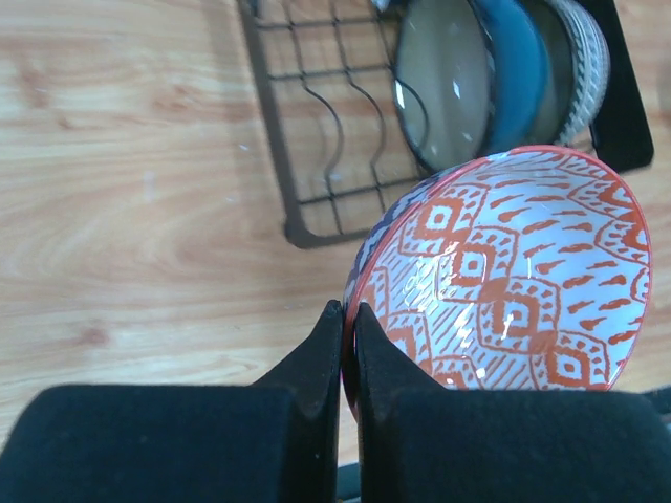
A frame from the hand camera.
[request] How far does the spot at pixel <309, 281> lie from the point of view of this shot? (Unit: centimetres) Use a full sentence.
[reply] Measured from the camera, the spot at pixel <309, 281> is 33.3 centimetres away.
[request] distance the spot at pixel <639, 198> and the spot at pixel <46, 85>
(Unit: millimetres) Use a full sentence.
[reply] Measured point to point, the spot at pixel <639, 198> and the spot at pixel <46, 85> are 498 millimetres apart.
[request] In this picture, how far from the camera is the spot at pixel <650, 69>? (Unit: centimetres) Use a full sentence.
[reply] The spot at pixel <650, 69> is at a depth of 44.1 centimetres.
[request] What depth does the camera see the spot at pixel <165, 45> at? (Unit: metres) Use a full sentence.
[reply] The distance between the lens and the spot at pixel <165, 45> is 0.327 metres.
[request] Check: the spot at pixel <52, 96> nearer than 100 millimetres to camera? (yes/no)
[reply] No.
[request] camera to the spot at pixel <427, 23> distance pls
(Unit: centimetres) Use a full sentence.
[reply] From the viewpoint of this photo, the spot at pixel <427, 23> is 30.5 centimetres away.
